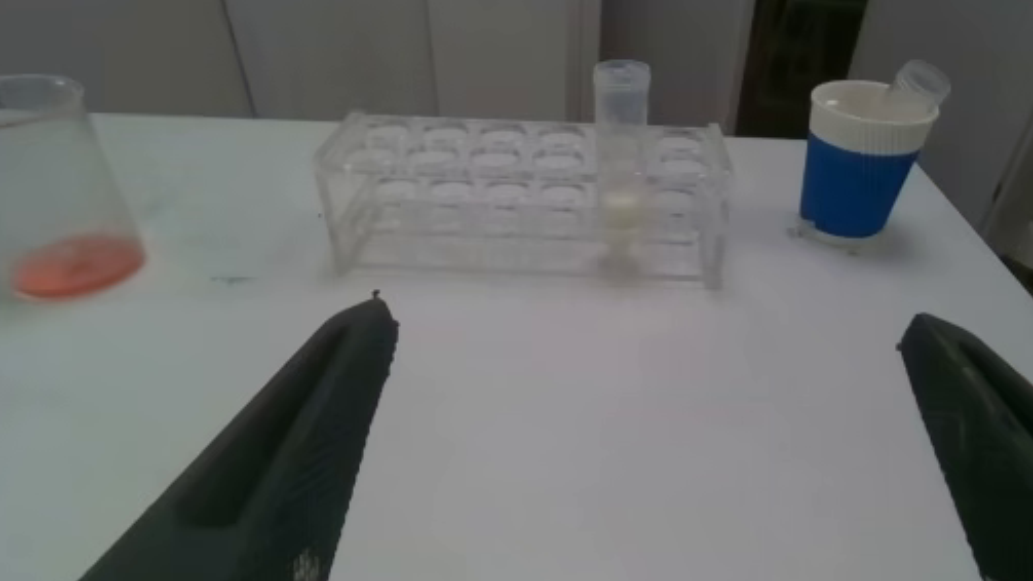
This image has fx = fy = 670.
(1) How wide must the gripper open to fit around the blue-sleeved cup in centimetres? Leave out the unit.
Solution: 6.3
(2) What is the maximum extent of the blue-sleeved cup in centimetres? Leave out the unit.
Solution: 10.4
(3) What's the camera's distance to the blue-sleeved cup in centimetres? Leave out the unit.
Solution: 39.7
